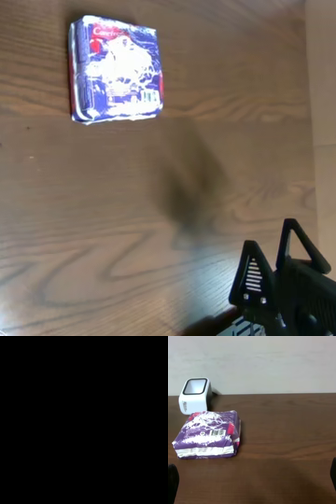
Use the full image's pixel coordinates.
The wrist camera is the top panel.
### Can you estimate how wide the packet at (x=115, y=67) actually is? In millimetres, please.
125 mm

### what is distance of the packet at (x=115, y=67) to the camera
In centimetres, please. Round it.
37 cm

